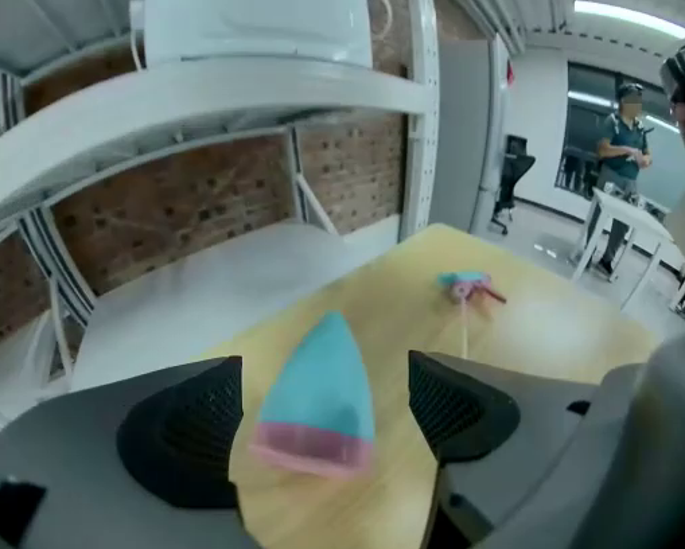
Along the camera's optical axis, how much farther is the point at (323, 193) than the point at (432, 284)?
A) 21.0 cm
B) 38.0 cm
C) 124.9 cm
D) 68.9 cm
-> D
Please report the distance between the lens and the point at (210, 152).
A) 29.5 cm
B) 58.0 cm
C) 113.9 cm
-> B
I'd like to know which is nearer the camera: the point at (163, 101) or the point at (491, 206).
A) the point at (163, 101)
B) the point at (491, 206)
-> A
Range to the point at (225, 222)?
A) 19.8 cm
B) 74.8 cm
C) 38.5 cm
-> B
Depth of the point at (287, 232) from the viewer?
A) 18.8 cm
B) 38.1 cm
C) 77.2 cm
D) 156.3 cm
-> C
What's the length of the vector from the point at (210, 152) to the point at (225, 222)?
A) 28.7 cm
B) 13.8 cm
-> A
